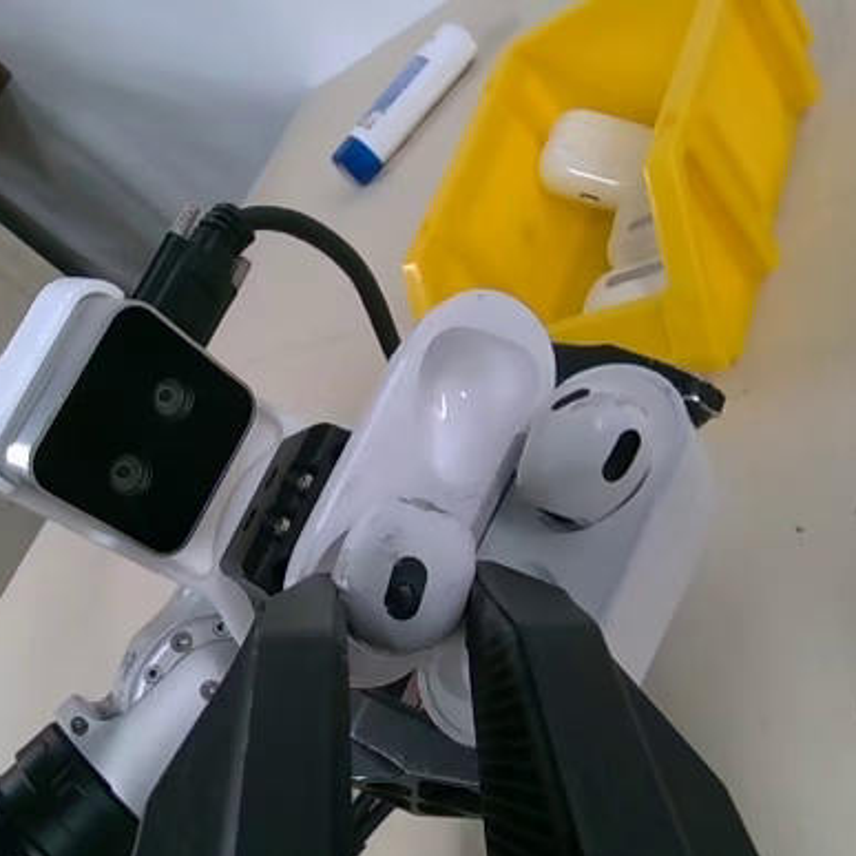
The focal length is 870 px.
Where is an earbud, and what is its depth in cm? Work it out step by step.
Pixel: (585, 463)
Opposite edges: (546, 516), (625, 397)
Size in the image = √((625 - 546)² + (516 - 397)²) = 143 px
Physical size ≈ 1.9 cm
Depth = focal length · physical size / size in the image = 870 · 1.9 / 143 = 11.6 cm
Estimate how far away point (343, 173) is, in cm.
62.0
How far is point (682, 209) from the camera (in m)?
0.250
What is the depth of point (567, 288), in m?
0.368
